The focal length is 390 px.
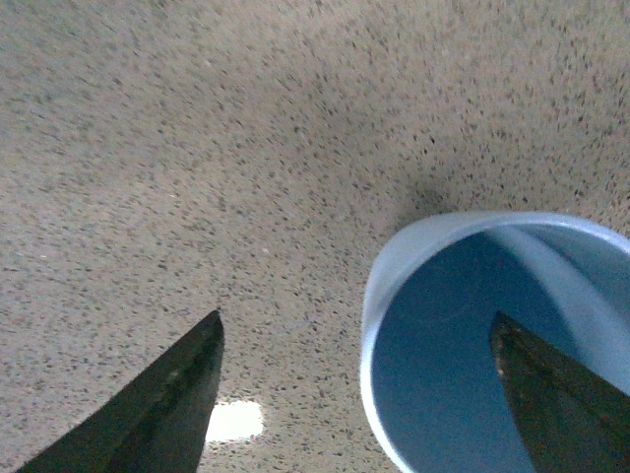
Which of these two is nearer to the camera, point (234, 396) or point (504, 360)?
point (504, 360)

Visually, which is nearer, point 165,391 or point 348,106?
point 165,391

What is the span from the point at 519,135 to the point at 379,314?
0.141m

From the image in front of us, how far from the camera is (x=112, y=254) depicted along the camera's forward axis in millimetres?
210

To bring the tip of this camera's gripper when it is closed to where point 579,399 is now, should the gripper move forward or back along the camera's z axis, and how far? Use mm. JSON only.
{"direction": "back", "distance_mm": 31}

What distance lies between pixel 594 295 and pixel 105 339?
0.740 feet

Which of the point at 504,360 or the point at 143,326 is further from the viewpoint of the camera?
the point at 143,326

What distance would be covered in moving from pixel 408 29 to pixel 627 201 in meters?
0.134

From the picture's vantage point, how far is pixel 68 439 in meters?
0.060

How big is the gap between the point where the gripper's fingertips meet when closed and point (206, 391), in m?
0.038

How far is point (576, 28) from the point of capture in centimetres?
18.1

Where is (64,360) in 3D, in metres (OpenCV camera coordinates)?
(-0.140, 0.066, 0.219)

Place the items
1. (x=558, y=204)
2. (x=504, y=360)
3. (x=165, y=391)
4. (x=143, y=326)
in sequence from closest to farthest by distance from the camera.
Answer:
1. (x=165, y=391)
2. (x=504, y=360)
3. (x=558, y=204)
4. (x=143, y=326)

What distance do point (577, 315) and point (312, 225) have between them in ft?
0.388

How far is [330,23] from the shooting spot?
0.190 m

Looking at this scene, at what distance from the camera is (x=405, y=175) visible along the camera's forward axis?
0.636 feet

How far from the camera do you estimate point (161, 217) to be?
0.206 m

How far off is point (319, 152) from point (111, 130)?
0.358ft

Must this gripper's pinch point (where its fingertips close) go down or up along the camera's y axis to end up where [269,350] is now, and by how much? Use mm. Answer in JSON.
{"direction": "down", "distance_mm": 36}

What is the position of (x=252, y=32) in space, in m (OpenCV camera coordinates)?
(-0.031, -0.104, 0.193)

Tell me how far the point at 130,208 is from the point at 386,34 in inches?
6.16

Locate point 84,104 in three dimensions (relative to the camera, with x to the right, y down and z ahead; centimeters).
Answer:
(-12.0, -7.2, 20.3)

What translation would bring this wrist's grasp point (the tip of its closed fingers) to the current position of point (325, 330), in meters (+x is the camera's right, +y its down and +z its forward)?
(-0.003, 0.025, 0.104)

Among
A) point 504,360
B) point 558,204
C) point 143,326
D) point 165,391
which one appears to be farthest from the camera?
point 143,326

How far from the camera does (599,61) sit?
18.1cm

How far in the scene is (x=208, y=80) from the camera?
7.75 inches

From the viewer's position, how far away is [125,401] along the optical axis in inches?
2.67
